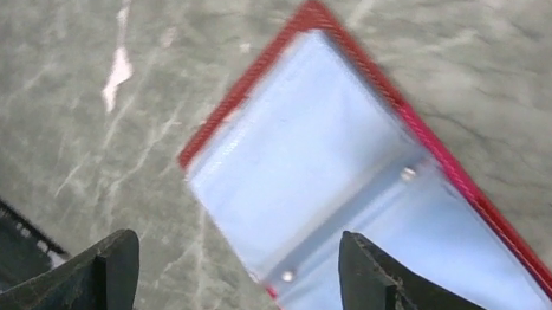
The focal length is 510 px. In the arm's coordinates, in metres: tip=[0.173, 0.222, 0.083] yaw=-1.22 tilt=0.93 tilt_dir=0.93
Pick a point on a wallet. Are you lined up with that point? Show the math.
Wallet: at (316, 160)
Going straight down, the gripper lands at: (344, 208)
Error right in the picture ≈ -0.012 m
Error up in the picture ≈ 0.018 m
Picture right, in the arm's axes = (cos(yaw), sin(yaw)) = (cos(-1.22), sin(-1.22)) = (0.344, -0.939)
Picture up, in the arm's axes = (-sin(yaw), cos(yaw)) = (0.939, 0.344)
Move = error right · picture right + error up · picture up = -0.012 · (0.344, -0.939) + 0.018 · (0.939, 0.344) = (0.013, 0.017) m
Goal = tip + move = (0.173, 0.222) + (0.013, 0.017) = (0.186, 0.239) m
Length of the move = √(0.013² + 0.017²) = 0.021 m
Lined up (within 0.02 m)? 0.021 ≥ 0.02, so no
